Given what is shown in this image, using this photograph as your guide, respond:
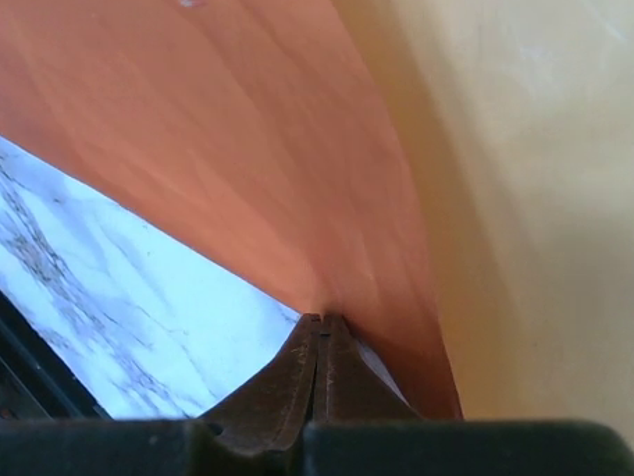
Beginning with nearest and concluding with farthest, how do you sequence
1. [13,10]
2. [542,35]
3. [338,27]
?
[542,35]
[338,27]
[13,10]

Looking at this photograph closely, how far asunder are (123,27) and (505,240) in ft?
0.386

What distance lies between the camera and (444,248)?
0.120 metres

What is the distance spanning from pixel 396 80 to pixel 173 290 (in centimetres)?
12.1

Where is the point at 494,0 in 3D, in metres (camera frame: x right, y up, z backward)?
(0.031, 0.041, -0.094)

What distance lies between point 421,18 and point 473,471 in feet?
0.299

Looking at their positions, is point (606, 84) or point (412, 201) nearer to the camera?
point (606, 84)

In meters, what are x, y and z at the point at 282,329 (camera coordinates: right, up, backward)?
(-0.010, -0.028, -0.167)

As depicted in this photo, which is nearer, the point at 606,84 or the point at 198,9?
the point at 606,84

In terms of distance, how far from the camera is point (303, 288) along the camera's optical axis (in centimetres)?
15.1

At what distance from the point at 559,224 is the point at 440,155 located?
0.027 m

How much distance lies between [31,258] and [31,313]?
0.046 metres

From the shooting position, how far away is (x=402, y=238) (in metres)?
0.122

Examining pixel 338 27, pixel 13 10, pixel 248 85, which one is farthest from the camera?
pixel 13 10

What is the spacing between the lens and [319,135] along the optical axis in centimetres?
12.5

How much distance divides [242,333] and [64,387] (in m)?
0.179

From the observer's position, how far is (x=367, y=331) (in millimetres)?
140

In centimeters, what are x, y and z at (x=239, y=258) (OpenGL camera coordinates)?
(-2.3, -0.6, -16.5)

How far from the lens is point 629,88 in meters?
0.086

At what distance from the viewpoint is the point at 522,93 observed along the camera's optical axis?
0.097 meters

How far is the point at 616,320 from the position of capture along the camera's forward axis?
0.101m

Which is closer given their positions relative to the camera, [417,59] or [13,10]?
[417,59]

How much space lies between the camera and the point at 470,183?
110mm
